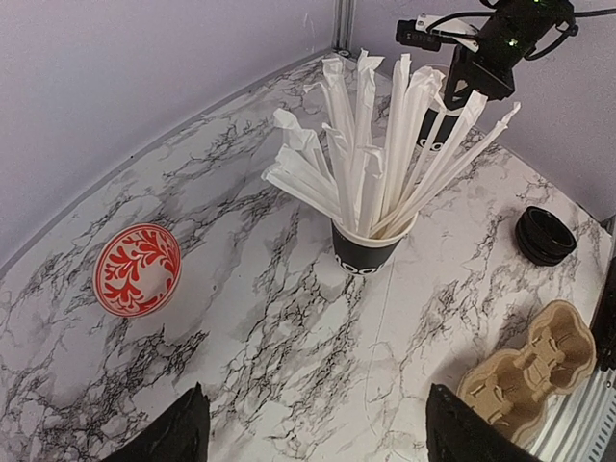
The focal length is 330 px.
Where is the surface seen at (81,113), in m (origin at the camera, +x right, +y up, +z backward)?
(-0.355, 0.190, -0.384)

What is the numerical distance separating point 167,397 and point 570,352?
0.493 m

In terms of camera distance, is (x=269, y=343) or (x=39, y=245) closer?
(x=269, y=343)

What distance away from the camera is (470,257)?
397 mm

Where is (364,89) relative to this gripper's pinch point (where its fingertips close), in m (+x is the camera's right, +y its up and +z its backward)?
(0.037, 0.164, -0.132)

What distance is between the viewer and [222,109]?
54.6cm

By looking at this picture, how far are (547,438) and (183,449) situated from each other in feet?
1.383

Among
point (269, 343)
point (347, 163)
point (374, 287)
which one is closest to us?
point (347, 163)

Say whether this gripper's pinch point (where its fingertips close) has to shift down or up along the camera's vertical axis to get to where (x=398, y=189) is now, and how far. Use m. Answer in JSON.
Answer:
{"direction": "up", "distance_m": 0.099}

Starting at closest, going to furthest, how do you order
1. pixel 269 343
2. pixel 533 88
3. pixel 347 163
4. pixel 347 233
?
pixel 347 163 → pixel 347 233 → pixel 269 343 → pixel 533 88

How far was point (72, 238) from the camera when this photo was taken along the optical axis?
40.6cm

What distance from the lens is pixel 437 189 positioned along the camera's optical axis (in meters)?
0.271

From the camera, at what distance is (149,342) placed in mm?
337

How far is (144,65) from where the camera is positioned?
1.374 feet

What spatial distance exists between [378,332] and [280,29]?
0.584 m

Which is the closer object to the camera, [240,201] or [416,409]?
[416,409]

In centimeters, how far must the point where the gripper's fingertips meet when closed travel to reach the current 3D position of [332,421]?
24.8

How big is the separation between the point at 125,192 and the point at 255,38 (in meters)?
0.371

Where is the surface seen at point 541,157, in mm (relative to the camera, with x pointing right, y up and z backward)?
(451, 159, -523)

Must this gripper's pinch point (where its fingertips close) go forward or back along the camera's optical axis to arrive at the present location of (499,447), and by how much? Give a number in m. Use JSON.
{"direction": "back", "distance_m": 0.038}

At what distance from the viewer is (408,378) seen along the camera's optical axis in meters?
0.321

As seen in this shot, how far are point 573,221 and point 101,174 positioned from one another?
817 millimetres

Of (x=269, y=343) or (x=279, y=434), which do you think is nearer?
(x=279, y=434)

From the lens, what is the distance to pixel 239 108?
0.546 meters

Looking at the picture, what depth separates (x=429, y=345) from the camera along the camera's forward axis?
340 millimetres

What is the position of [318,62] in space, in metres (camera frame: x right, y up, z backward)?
(0.009, 0.379, -0.633)

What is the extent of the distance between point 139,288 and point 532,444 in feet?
1.687
